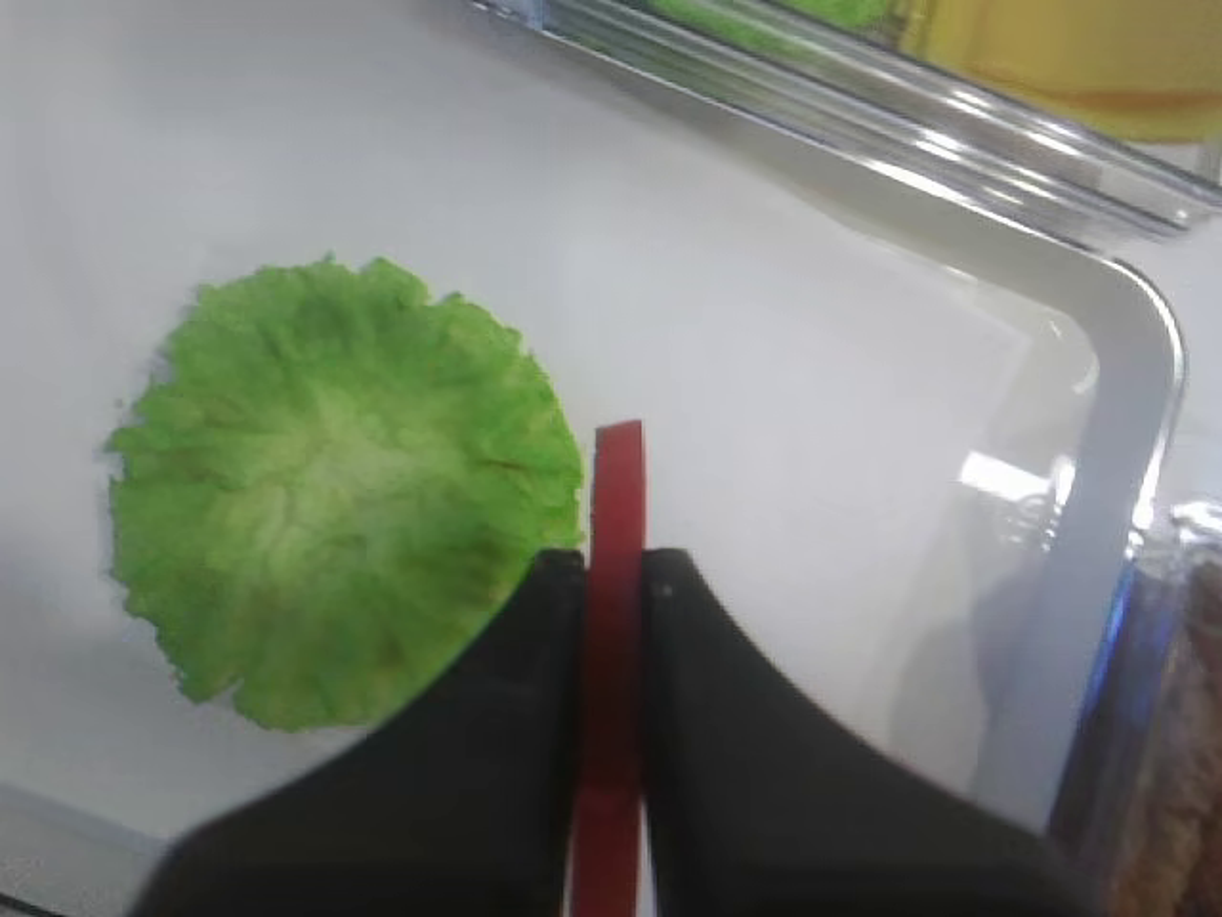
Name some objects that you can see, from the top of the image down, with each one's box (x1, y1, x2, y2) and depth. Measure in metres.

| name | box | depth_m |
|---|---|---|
| clear plastic tray | [0, 0, 1182, 917] | 0.277 |
| yellow food item | [903, 0, 1222, 141] | 0.245 |
| clear plastic tray | [487, 0, 1222, 246] | 0.253 |
| green lettuce leaf | [107, 260, 582, 730] | 0.243 |

